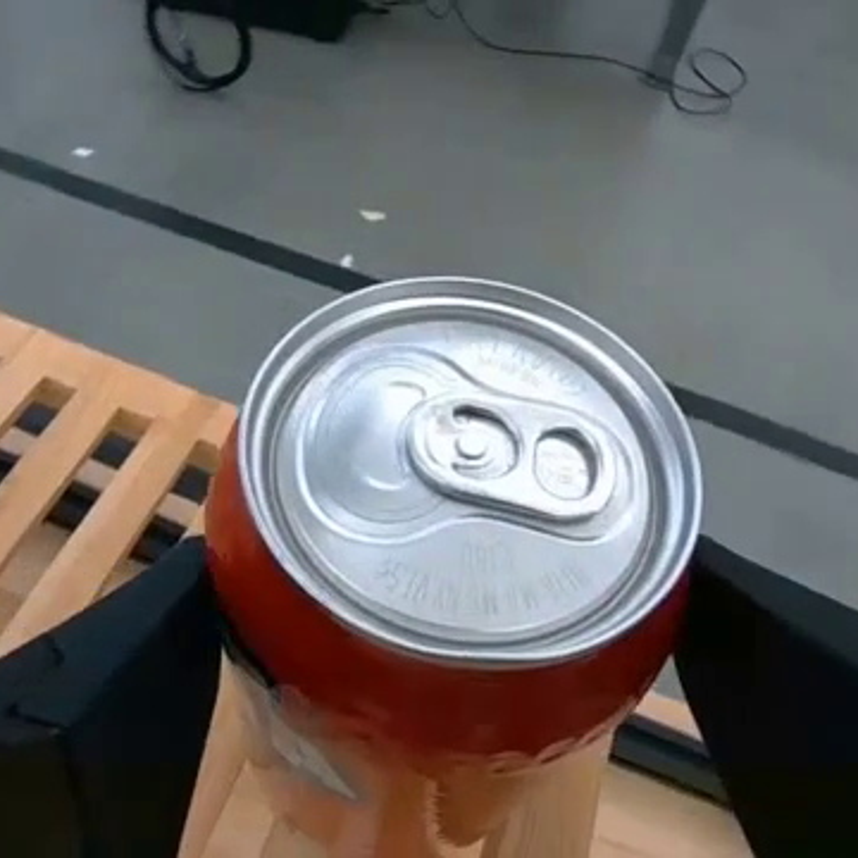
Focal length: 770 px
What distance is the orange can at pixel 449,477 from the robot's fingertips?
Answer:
Approx. 27 mm.
